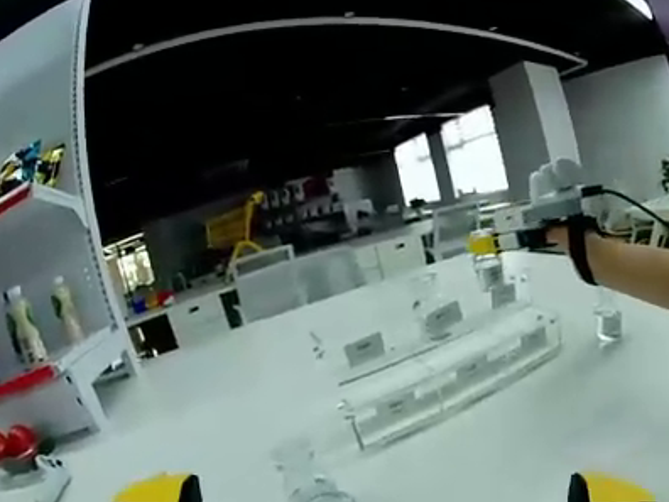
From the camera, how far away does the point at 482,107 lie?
483.4 centimetres

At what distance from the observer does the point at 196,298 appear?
239.0 centimetres

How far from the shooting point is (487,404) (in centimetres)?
38.0

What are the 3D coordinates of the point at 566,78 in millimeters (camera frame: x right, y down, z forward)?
(3411, -2866, 4231)

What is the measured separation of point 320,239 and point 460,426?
491.6cm

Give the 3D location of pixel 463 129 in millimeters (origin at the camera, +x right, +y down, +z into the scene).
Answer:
(1994, -2019, 5269)

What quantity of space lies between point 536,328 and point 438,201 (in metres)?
5.383

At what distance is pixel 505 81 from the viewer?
396.9 cm

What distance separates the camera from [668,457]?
174 mm

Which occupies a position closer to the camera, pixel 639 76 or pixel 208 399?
pixel 208 399

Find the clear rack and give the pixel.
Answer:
[448,376]

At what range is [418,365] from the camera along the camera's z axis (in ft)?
1.360

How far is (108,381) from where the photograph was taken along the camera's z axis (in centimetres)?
90.9

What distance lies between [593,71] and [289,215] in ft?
16.542

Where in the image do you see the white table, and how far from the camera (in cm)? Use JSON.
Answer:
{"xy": [625, 401], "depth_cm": 27.8}

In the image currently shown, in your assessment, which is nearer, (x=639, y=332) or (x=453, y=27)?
(x=639, y=332)

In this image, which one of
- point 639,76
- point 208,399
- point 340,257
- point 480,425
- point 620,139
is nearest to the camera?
point 480,425

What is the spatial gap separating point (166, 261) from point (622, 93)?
22.604 ft

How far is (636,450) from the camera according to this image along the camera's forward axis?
206 mm
